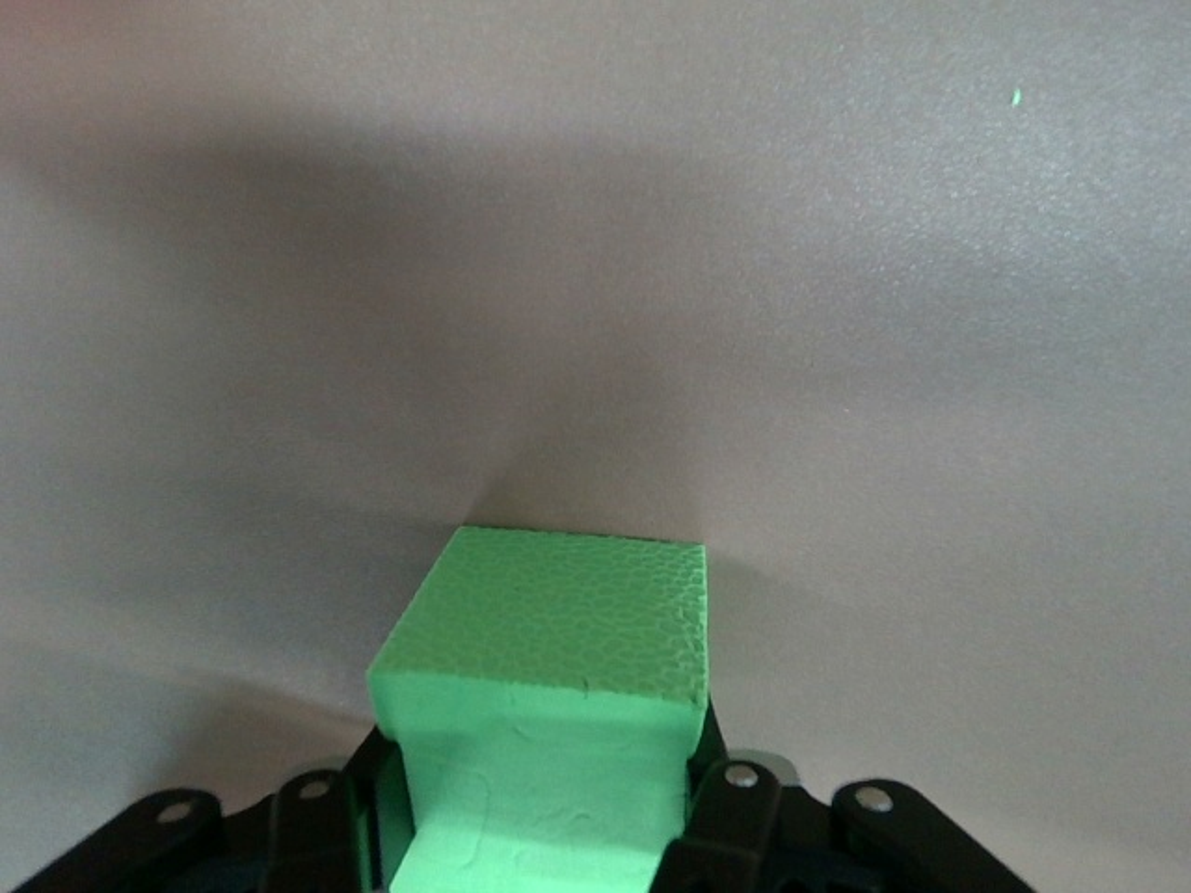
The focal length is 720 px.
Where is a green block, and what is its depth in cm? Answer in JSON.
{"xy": [540, 678], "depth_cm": 11.8}
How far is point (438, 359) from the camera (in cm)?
16.3
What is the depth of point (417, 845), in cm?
13.1
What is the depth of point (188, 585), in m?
0.192
